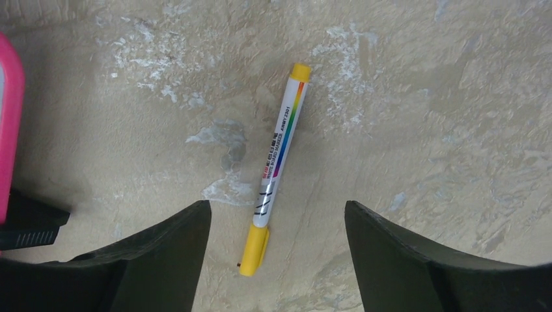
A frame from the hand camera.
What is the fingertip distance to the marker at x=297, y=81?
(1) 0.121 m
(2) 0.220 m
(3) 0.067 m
(3) 0.067 m
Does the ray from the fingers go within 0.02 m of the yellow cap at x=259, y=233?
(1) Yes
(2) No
(2) No
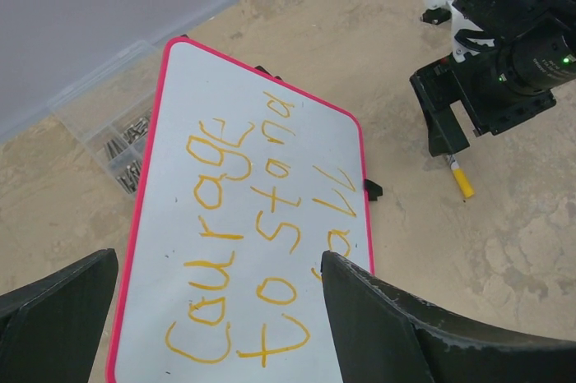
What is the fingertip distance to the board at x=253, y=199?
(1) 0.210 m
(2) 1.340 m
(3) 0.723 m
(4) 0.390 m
(1) 0.210 m
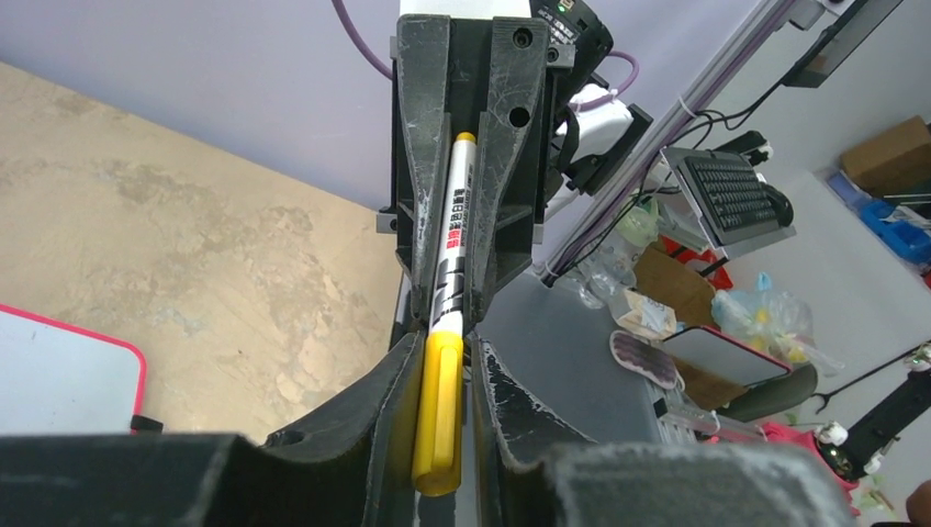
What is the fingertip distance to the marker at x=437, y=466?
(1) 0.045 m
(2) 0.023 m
(1) 0.045 m
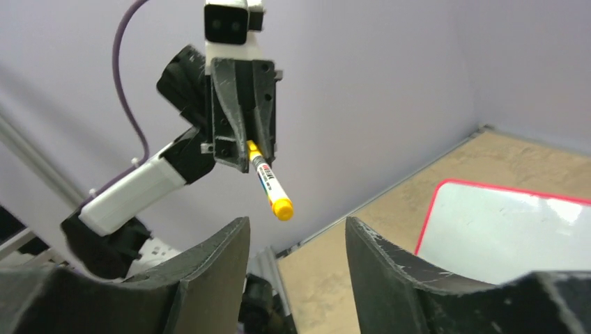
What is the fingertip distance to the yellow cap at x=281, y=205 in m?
0.019 m
